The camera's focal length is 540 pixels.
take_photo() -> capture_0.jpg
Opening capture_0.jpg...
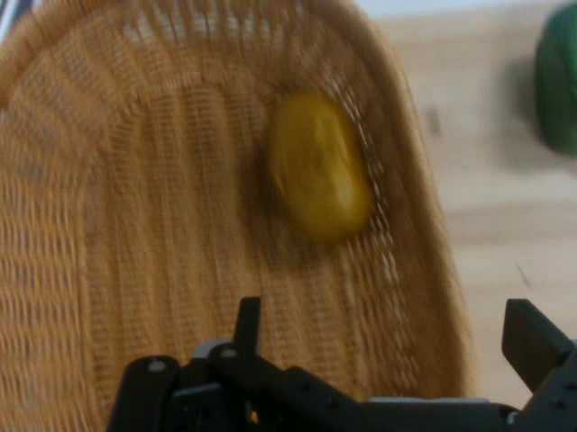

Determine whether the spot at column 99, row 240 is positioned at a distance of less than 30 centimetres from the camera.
no
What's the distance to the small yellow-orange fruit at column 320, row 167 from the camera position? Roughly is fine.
~30 centimetres
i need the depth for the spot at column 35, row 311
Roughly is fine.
~34 centimetres
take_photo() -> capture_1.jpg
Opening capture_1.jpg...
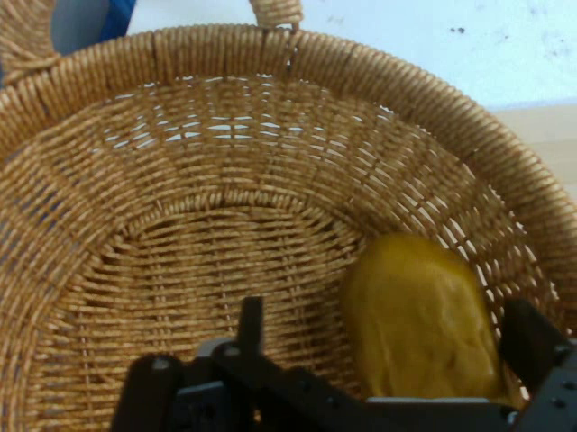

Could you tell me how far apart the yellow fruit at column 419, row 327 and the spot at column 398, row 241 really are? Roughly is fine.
~3 centimetres
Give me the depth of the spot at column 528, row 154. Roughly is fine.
~19 centimetres
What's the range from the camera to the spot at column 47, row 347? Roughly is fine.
~24 centimetres
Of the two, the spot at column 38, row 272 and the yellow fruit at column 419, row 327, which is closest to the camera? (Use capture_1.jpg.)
the yellow fruit at column 419, row 327
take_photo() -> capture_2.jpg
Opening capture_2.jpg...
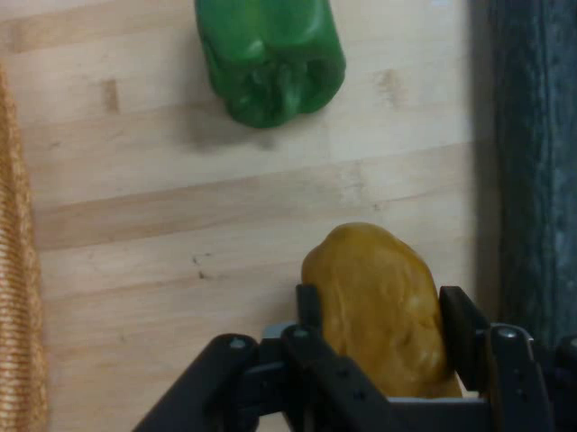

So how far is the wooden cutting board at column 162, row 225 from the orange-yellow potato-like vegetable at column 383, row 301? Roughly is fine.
~15 centimetres
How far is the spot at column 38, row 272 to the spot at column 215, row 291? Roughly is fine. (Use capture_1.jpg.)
~8 centimetres
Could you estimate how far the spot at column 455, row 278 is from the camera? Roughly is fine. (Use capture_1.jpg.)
~19 centimetres
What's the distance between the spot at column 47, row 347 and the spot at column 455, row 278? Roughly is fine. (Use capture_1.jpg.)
~17 centimetres
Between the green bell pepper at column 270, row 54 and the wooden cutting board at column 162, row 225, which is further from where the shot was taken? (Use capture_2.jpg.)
the wooden cutting board
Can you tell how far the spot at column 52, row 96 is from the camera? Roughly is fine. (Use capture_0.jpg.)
~35 centimetres
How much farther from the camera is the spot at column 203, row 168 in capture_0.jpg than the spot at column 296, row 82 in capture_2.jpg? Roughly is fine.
11 centimetres
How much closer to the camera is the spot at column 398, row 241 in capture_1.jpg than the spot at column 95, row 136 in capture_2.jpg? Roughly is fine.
9 centimetres
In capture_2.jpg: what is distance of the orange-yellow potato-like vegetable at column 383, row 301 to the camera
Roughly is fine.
~17 centimetres
